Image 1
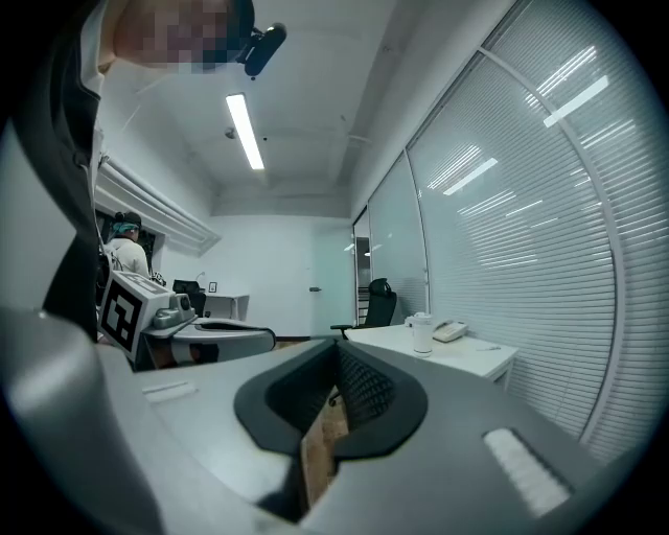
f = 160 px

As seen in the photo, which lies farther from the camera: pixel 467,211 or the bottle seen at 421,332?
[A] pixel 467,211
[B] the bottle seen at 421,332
A
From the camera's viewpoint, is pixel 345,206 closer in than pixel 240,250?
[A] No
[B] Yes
A
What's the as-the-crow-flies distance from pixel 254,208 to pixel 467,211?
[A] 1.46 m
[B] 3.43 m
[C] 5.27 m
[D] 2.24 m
B
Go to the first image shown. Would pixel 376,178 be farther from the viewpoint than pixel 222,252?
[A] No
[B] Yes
A
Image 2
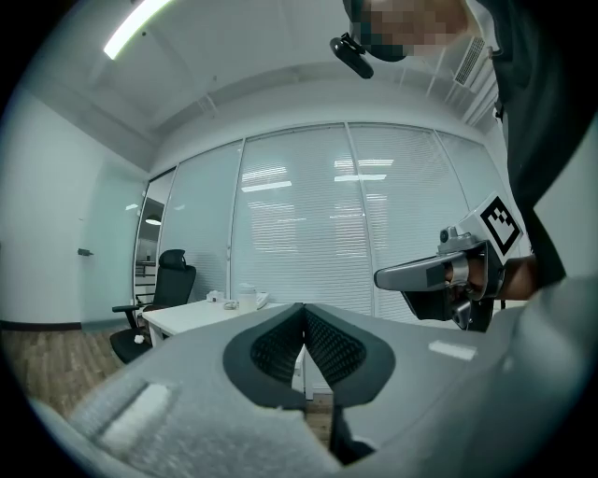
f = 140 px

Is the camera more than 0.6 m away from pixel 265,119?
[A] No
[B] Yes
B
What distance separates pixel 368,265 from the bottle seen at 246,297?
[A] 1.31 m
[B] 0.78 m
B
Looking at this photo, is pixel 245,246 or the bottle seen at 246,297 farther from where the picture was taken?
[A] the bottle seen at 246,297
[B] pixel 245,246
B
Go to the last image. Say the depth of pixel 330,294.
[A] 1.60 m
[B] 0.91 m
B
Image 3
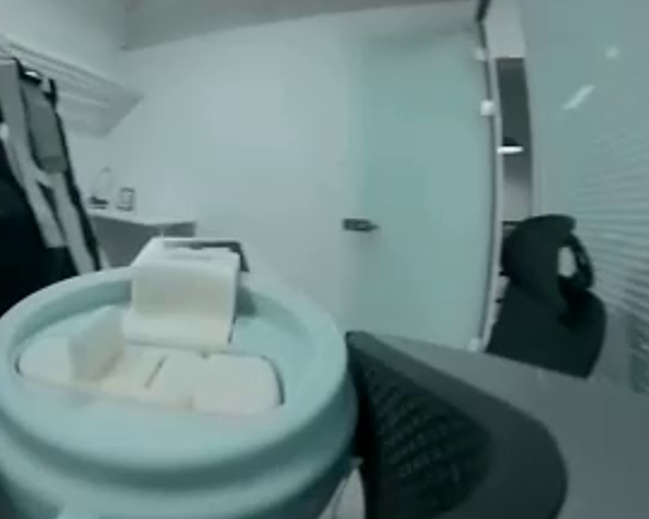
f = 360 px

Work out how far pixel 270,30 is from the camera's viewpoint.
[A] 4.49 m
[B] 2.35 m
B
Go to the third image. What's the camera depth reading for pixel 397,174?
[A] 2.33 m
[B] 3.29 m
A
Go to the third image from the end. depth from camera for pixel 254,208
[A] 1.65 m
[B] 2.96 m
B
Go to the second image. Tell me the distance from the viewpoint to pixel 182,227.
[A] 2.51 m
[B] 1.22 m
B
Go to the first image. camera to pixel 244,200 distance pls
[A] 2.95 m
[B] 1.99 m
A
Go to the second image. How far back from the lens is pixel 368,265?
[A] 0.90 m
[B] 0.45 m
A
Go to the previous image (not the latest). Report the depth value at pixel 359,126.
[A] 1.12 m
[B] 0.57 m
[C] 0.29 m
A
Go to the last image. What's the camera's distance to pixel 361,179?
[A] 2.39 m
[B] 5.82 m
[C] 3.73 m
A
